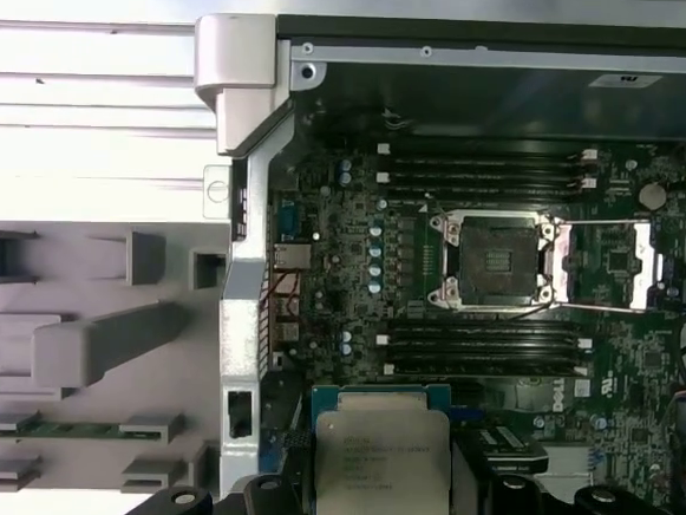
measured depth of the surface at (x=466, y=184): 35 cm
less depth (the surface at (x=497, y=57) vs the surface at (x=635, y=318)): the surface at (x=497, y=57)
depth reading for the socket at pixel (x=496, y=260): 35 cm
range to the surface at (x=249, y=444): 20 cm
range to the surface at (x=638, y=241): 30 cm
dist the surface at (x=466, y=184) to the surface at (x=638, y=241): 12 cm
